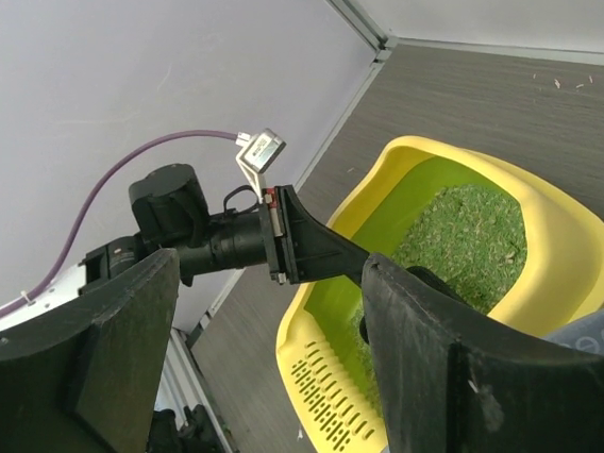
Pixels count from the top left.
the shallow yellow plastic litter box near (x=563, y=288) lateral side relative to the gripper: Right
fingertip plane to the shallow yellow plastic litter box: 3.9in
